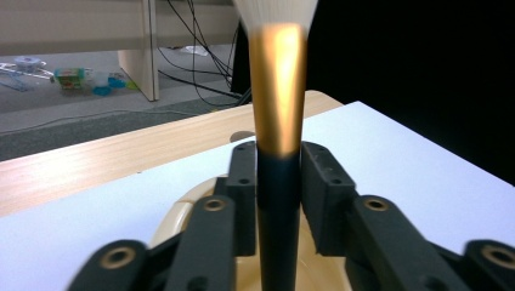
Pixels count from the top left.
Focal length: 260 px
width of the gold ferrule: 1.8 cm
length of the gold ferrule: 4.3 cm
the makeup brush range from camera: 8.6 cm
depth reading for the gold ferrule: 8.4 cm
